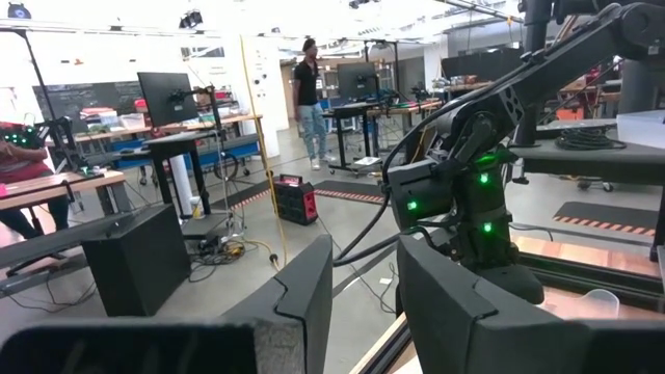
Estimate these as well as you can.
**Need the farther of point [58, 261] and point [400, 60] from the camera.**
Point [400, 60] is the more distant one.

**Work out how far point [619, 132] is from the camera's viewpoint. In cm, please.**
It's 85 cm away.

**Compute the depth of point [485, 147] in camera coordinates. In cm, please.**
36 cm.

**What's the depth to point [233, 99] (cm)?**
It's about 544 cm away.

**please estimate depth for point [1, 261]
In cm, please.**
Around 179 cm.

